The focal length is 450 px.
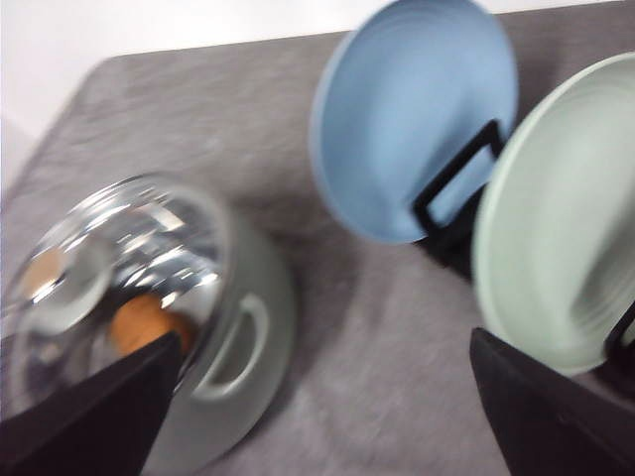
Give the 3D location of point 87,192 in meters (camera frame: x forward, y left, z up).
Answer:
(0.698, 0.368, 0.068)

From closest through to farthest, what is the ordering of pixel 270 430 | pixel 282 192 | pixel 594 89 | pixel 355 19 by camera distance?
pixel 594 89, pixel 270 430, pixel 282 192, pixel 355 19

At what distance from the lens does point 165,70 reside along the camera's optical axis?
0.789 m

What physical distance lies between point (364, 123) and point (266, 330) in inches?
7.20

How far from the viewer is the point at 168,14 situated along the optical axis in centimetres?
75.1

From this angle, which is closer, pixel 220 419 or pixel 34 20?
pixel 220 419

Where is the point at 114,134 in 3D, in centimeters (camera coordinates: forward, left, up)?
(75.0, 35.2, 17.0)

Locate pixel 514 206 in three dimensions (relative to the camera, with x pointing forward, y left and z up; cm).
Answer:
(27.0, -11.3, 1.8)

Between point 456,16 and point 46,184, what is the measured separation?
2.313 feet

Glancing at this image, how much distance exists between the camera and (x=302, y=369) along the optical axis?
1.380 feet

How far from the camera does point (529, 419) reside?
0.096 meters

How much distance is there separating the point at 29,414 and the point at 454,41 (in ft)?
1.261

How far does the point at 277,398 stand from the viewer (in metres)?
0.417

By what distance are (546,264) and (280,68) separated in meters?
0.493

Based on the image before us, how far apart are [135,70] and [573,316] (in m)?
0.818

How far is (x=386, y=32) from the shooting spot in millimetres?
343

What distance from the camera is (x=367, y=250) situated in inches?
17.95

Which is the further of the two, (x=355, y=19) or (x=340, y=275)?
(x=355, y=19)

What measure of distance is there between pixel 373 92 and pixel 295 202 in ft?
0.636

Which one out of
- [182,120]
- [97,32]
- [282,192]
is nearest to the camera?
[282,192]

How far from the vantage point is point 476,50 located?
378 millimetres

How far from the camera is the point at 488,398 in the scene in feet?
0.373

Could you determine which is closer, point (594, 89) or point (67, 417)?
point (67, 417)
